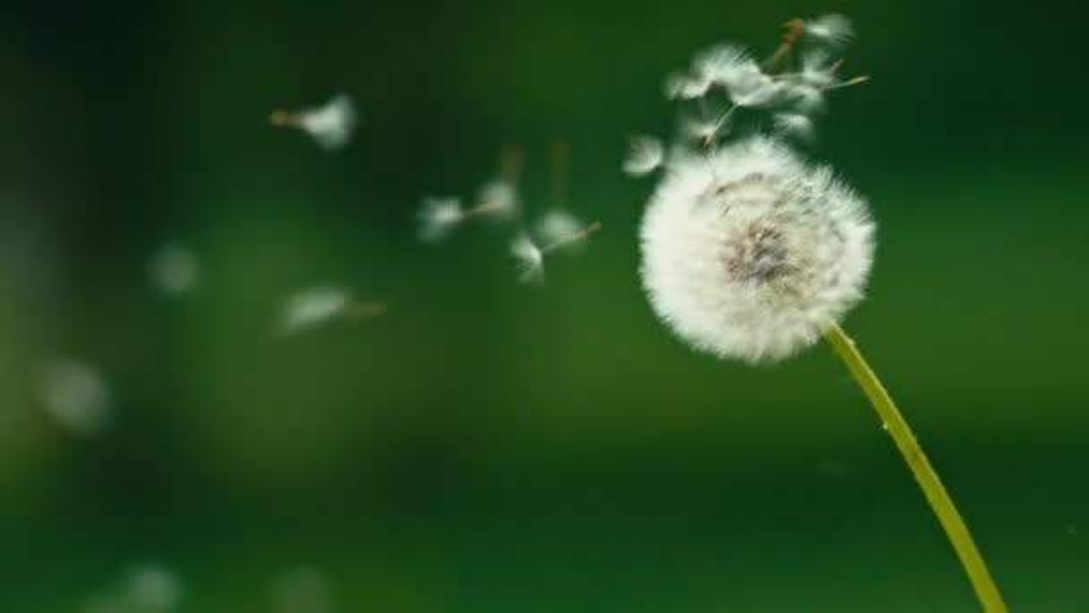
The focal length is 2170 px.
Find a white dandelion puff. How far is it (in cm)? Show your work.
Pixel: (754, 251)
Endpoints: (642, 250), (871, 251)
Apparent size = √((871 - 642)² + (251 - 250)²) = 229 px
Actual size ≈ 4.2 cm
Depth = focal length · actual size / apparent size = 2170 · 4.2 / 229 = 39.8 cm
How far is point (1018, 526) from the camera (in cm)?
55.0
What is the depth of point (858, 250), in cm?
39.8
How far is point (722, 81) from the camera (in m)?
0.419
